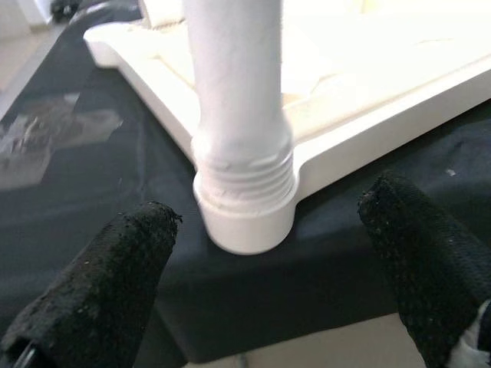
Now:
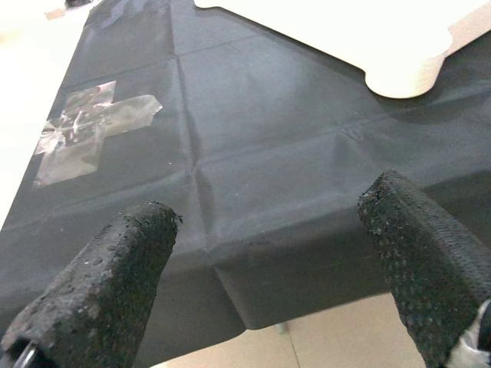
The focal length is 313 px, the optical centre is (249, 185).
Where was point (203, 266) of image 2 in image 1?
hidden
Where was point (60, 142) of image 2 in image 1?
[6, 150]
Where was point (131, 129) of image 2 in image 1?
[86, 143]
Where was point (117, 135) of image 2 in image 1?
[70, 148]
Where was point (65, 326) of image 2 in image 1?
on the gripper
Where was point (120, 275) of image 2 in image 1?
on the gripper
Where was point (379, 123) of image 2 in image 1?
hidden
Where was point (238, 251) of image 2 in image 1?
[178, 278]
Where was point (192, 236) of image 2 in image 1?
hidden
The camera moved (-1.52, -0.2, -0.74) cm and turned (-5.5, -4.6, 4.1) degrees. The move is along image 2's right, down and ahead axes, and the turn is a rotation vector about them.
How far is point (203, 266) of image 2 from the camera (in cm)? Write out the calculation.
In image 1: hidden, so can't triangulate
Estimated depth ≈ 18.4 cm
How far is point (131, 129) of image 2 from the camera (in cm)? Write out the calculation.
In image 1: (86, 143)
Lens distortion: small
With the camera's turn undone = (86, 143) rotated by (5.5, 4.6, -4.1) degrees = (111, 125)
Shift in x = 111 - 131 = -20 px
Pixels from centre = 111 - 249 = -138 px
Depth = (focal length × move right - pixels from centre × move ahead) / shift = (313 × (-1.52) - (-138) × (-0.74)) / (-20) = (-475.76 - 102.12) / (-20) = -577.88 / (-20) = 28.9 cm
